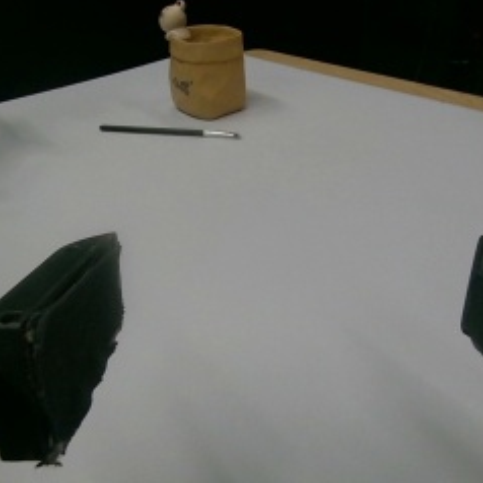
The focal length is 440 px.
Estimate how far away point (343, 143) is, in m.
0.390
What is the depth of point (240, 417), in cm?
18.4
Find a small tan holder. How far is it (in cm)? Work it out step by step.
Position in the image: (205, 61)
Endpoints: (171, 72), (244, 72)
Size in pixels = 244 - 171 = 73 px
Physical size ≈ 7.3 cm
Distance from the camera = focal length · physical size / size in pixels = 440 · 7.3 / 73 = 44.0 cm
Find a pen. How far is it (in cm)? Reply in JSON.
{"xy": [179, 132], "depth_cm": 42.5}
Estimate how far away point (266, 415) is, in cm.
18.4
